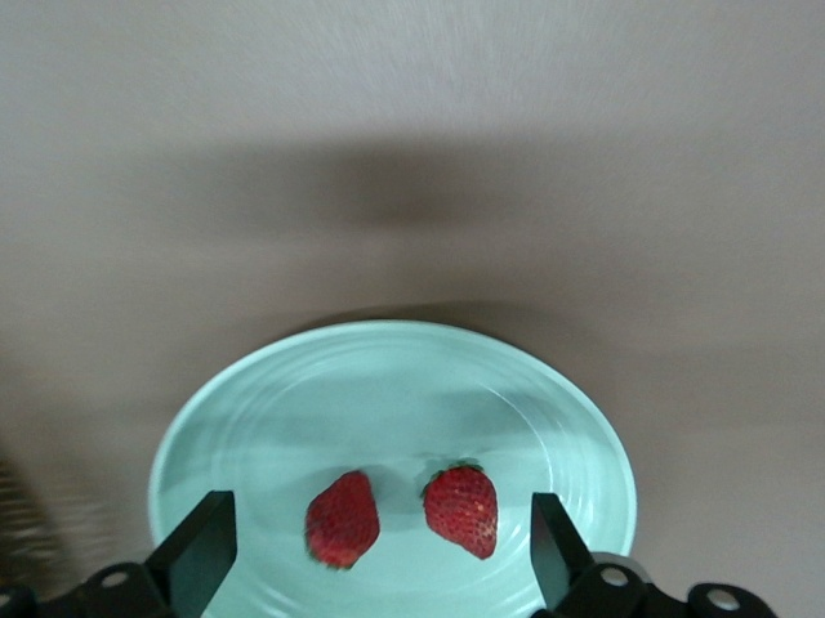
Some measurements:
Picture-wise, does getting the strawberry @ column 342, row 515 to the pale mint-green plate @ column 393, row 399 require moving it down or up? up
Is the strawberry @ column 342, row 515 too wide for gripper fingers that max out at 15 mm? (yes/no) yes
